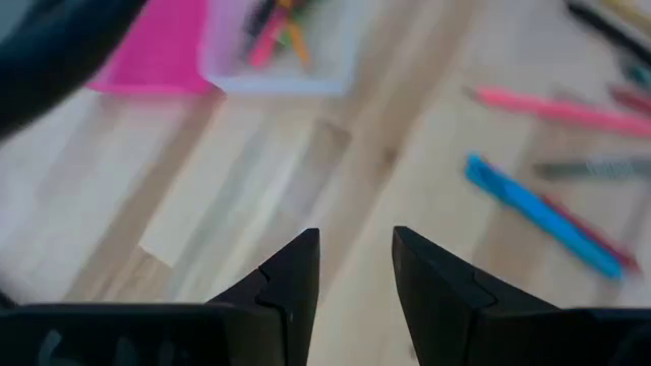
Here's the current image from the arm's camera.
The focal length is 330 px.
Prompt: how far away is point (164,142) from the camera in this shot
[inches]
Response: Around 12.6 inches.

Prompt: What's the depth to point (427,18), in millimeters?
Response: Around 309 millimeters.

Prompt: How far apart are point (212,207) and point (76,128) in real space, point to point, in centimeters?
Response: Around 17.7 centimeters.

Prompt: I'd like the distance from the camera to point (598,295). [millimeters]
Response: Around 247 millimeters.

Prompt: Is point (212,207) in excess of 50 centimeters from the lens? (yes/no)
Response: No.

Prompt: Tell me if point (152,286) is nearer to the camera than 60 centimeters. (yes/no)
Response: Yes.

